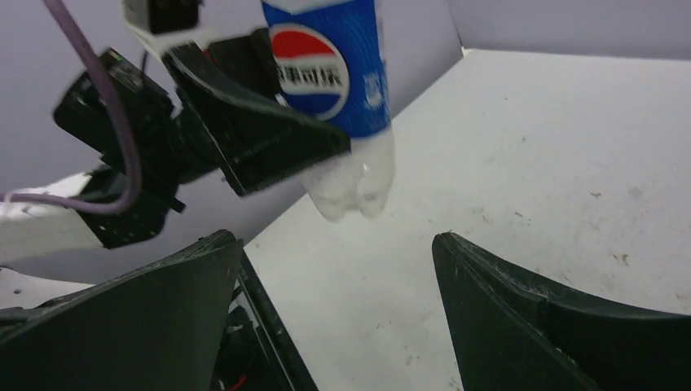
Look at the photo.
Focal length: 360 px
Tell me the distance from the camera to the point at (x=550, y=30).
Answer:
Approx. 66.4 centimetres.
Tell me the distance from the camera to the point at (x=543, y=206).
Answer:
Approx. 46.4 centimetres.
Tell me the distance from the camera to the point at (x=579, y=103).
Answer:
Approx. 55.6 centimetres.
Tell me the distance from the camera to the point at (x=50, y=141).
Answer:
Approx. 54.2 centimetres.
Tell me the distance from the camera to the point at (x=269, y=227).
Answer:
Approx. 74.0 centimetres.
